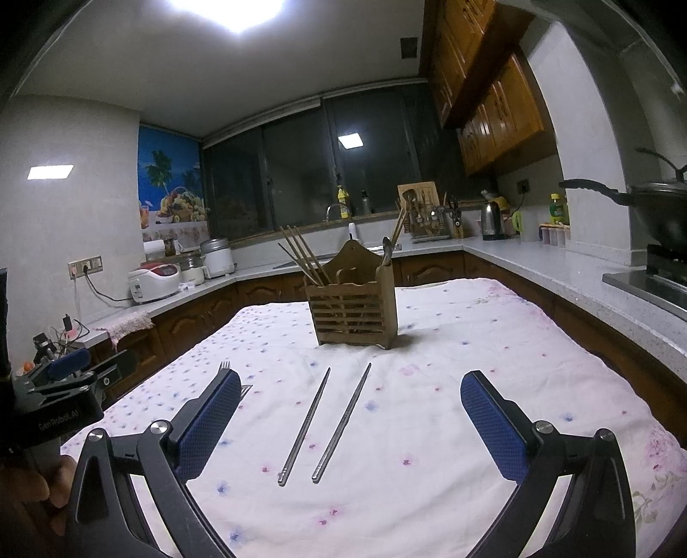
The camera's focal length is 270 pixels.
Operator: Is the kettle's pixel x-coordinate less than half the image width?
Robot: No.
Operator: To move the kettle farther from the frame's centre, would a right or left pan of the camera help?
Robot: Left.
